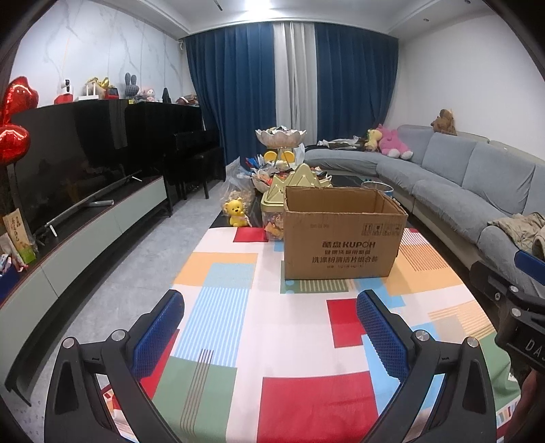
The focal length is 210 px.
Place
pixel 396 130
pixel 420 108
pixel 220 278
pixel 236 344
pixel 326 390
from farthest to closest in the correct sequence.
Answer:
pixel 396 130 > pixel 420 108 > pixel 220 278 > pixel 236 344 > pixel 326 390

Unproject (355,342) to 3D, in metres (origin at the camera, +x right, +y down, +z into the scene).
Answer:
(0.133, 0.174, 0.276)

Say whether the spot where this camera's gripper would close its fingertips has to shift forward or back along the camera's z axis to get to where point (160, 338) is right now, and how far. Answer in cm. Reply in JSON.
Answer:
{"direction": "back", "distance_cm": 5.5}

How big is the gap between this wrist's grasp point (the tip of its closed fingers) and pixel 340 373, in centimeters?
21.7

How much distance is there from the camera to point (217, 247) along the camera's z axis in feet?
1.783

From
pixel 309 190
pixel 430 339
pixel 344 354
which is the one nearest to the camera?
pixel 430 339

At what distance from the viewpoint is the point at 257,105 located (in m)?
2.412

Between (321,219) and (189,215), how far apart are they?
1.687 meters

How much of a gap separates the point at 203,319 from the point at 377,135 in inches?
113.09

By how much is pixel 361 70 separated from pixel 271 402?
3337 mm

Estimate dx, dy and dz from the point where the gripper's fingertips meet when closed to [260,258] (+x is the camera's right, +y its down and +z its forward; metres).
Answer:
(-0.023, 0.028, 0.364)

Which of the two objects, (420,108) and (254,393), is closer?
(254,393)

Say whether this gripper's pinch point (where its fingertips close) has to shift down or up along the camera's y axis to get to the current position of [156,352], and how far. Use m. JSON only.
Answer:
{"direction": "down", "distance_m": 0.017}

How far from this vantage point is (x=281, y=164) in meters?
1.075

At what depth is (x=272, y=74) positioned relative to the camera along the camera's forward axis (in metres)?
2.200

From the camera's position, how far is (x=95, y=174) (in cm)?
112.8

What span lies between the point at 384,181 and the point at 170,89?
283.6 cm

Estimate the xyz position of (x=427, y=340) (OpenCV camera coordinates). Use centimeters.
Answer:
(6.3, 4.3, 5.7)

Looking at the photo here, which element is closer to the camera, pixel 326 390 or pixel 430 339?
pixel 430 339

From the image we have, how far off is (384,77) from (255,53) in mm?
1812

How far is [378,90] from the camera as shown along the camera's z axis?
2161mm

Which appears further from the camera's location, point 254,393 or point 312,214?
point 312,214

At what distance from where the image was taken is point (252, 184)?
0.774 metres

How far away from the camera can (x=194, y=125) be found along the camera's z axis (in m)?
2.449

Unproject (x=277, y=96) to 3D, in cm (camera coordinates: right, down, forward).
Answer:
(9.3, -177.7, 234.4)

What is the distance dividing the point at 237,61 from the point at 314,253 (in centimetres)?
293.2

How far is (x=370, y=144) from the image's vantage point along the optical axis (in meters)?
2.281
